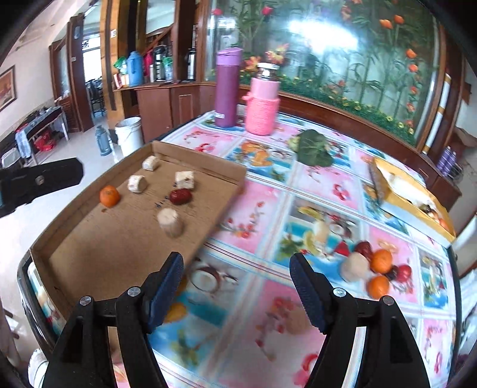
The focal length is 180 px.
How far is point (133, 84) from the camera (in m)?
1.229
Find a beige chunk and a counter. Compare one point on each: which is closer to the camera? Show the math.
Beige chunk: at (170, 221), depth ≈ 19.5 cm
Counter: at (253, 313), depth ≈ 16.1 cm
Comparison: 16.1 < 19.5
Answer: counter
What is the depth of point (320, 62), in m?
0.860
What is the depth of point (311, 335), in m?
0.143
